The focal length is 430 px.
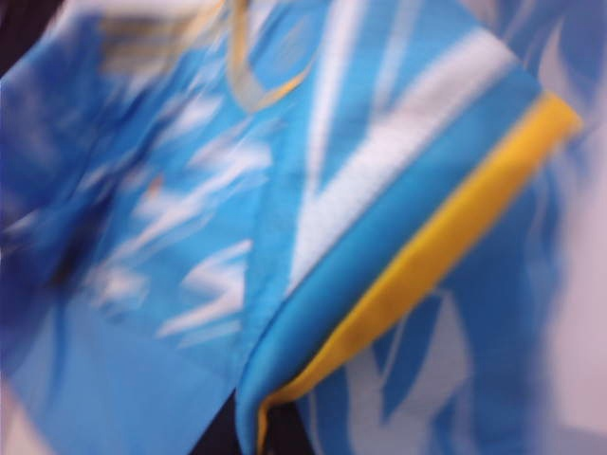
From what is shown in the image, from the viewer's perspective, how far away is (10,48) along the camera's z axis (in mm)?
694

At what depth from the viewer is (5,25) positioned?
0.72 m

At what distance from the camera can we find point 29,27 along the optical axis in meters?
0.68
